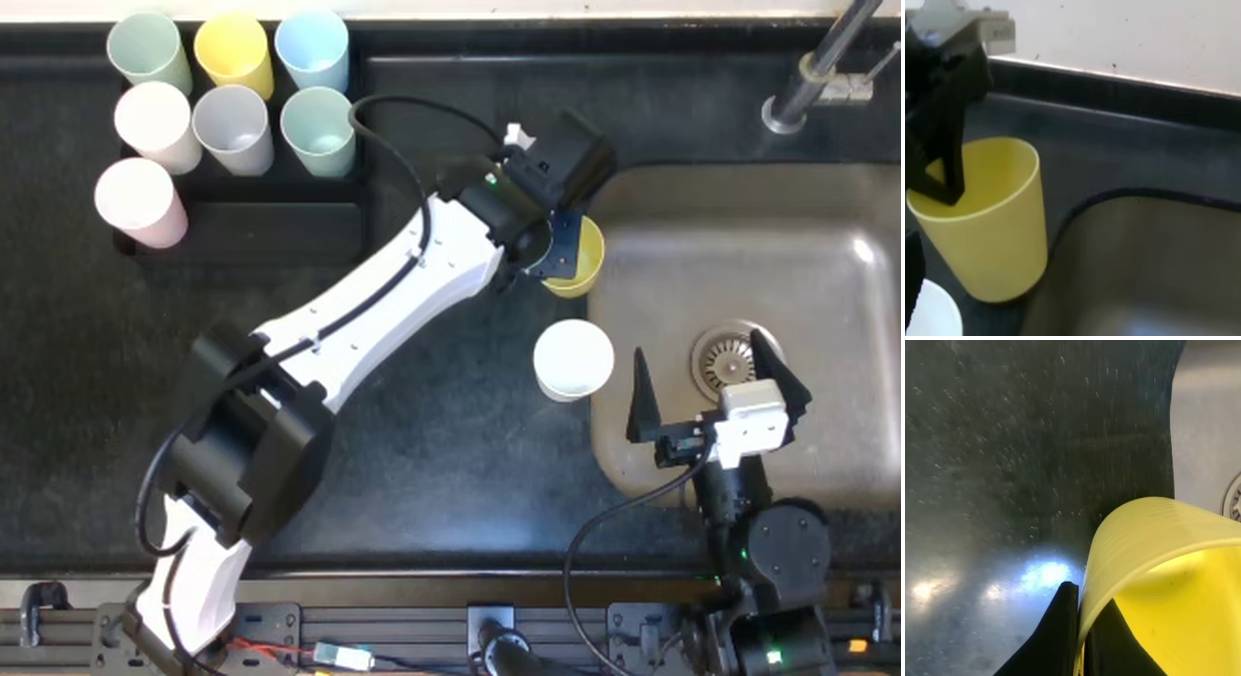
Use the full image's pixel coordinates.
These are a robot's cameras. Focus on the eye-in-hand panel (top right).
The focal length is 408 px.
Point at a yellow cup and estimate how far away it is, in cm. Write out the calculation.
Pixel: (982, 218)
Endpoints: (942, 257), (1042, 184)
Size in the image = √((1042 - 942)² + (257 - 184)²) = 124 px
Actual size ≈ 6.5 cm
Distance from the camera = focal length × actual size / size in the image = 408 × 6.5 / 124 = 21.4 cm
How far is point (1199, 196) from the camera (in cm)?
38.3
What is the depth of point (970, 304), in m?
0.26
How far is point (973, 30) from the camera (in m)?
0.25
